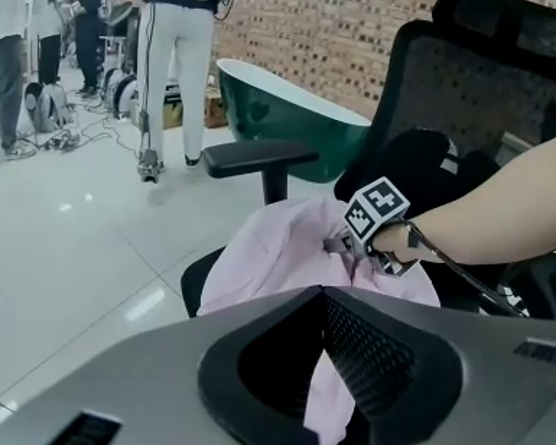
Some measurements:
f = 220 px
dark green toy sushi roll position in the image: Not visible
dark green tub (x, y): (286,106)
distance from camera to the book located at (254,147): Can't see any book
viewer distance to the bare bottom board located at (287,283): Not in frame
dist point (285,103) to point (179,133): 3.6 feet
